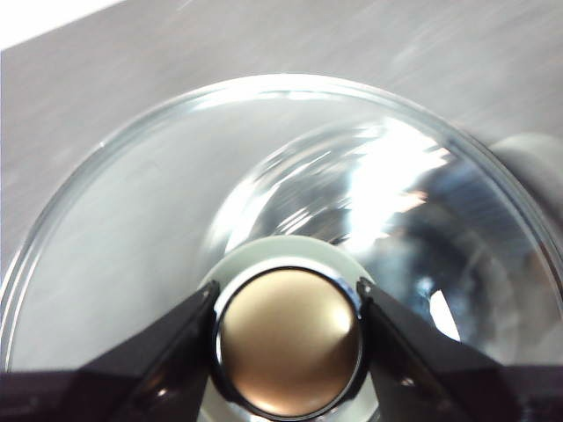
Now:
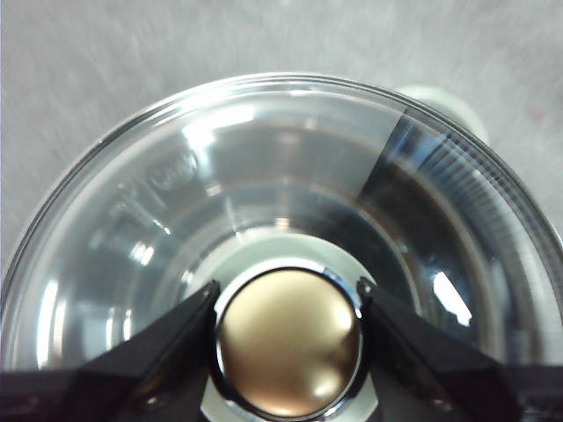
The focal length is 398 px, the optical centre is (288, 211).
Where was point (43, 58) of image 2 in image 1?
[212, 80]
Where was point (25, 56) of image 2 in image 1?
[199, 77]
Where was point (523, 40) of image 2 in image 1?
out of view
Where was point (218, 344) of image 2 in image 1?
moved
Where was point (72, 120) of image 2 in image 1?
[229, 130]
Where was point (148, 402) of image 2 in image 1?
on the gripper
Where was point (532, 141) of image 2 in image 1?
out of view
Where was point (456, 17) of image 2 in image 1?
out of view
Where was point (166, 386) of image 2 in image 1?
on the gripper
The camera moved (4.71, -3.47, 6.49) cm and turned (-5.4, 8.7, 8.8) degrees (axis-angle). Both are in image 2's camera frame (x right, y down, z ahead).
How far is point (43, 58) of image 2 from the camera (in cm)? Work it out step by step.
Same point in image 1: (212, 80)
Lens distortion: small
Without the rotation = (212, 80) rotated by (5.4, -8.7, -8.8) degrees = (119, 49)
Shift in x = 119 − 43 = 76 px
Pixels from centre = 119 − 288 = -169 px
Depth = (focal length × move right − pixels from centre × move ahead) / shift = (398 × 4.71 − (-169) × 6.49) / 76 = (1874.58 − (-1096.81)) / 76 = 2971.39 / 76 = 39.1 cm
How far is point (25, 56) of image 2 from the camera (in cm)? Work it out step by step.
Same point in image 1: (199, 77)
Lens distortion: small
Without the rotation = (199, 77) rotated by (5.4, -8.7, -8.8) degrees = (104, 47)
Shift in x = 104 − 25 = 79 px
Pixels from centre = 104 − 288 = -184 px
Depth = (focal length × move right − pixels from centre × move ahead) / shift = (398 × 4.71 − (-184) × 6.49) / 79 = (1874.58 − (-1194.16)) / 79 = 3068.74 / 79 = 38.8 cm
